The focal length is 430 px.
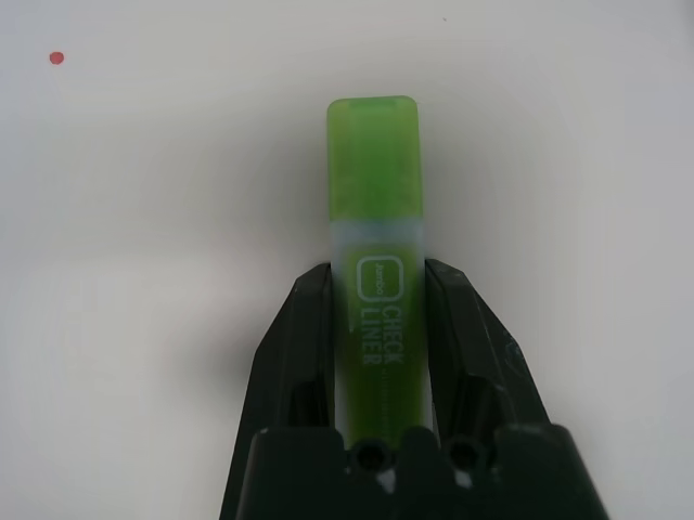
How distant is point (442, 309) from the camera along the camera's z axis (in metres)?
0.095

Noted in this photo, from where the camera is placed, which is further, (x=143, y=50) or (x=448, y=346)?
(x=143, y=50)

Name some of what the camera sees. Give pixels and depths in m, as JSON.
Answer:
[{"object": "green-and-white stick", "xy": [374, 249], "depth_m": 0.107}]

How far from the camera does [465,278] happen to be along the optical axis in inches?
4.04

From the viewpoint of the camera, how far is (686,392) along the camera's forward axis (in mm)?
116

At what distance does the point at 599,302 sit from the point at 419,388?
0.190 ft

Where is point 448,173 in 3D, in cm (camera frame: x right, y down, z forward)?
(3.0, -2.5, 12.4)

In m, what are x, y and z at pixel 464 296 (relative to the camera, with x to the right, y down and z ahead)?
(0.027, 0.008, 0.096)

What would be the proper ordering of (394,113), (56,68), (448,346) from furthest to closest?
(56,68), (394,113), (448,346)

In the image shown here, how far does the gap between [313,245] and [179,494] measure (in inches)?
3.09

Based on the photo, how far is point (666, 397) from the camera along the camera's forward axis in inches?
4.57

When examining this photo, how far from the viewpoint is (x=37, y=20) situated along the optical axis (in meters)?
0.132

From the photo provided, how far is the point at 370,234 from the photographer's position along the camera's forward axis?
0.353 ft

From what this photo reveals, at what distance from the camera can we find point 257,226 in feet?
0.412

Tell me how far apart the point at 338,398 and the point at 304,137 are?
2.91 inches

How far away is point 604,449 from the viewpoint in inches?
4.51

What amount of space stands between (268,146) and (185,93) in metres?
0.030

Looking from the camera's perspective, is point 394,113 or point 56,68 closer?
point 394,113
